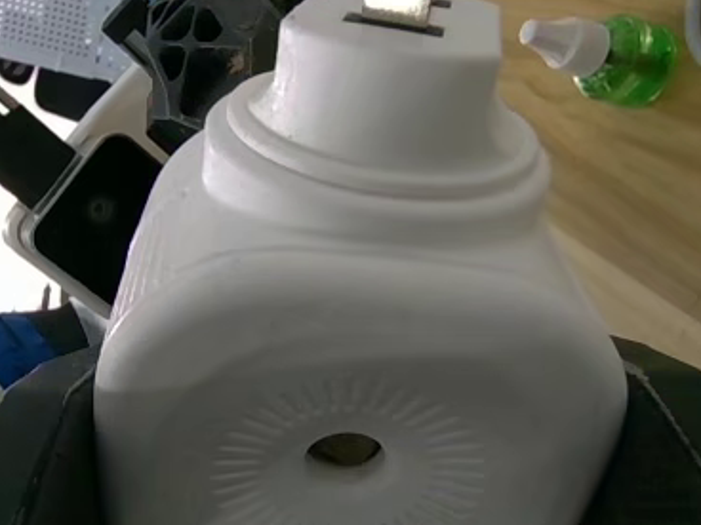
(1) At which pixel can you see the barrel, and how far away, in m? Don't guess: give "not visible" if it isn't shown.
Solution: not visible
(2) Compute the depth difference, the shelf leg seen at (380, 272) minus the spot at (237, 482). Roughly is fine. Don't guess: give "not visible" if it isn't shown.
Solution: not visible
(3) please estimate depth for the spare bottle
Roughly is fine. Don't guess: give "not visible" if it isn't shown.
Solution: 0.39 meters.
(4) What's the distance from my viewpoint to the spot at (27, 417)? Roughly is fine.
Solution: Approximately 0.07 meters.
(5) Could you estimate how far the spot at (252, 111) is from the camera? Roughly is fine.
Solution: Around 0.08 meters.
